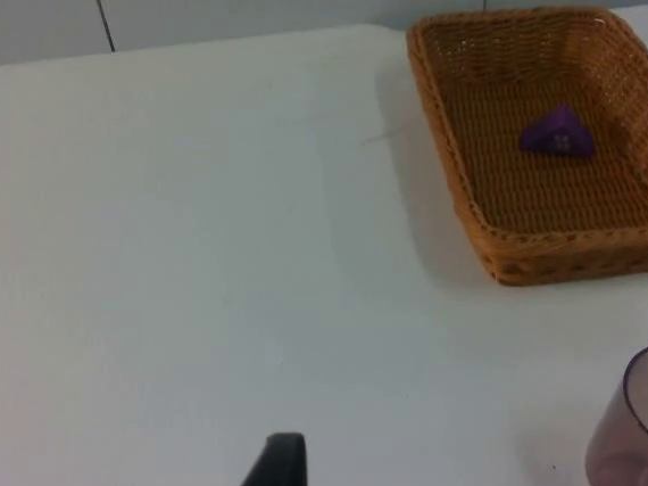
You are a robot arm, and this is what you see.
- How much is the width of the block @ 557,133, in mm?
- 55mm
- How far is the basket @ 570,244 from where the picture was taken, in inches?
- 18.2in
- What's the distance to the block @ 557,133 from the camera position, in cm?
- 58.8cm
